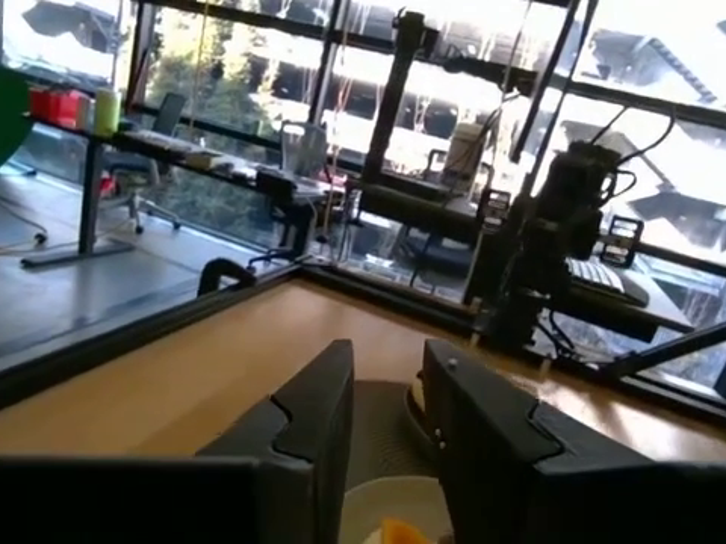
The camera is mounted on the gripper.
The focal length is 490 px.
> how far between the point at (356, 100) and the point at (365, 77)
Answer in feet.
around 0.5 feet
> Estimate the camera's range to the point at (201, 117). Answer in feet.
around 11.6 feet
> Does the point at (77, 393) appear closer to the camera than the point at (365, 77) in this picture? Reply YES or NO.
YES
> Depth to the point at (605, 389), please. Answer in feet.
around 2.5 feet
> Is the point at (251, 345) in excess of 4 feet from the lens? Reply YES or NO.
NO
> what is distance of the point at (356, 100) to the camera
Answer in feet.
around 10.7 feet
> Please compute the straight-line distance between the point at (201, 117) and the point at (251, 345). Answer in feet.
around 11.1 feet
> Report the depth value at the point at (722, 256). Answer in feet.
around 10.3 feet
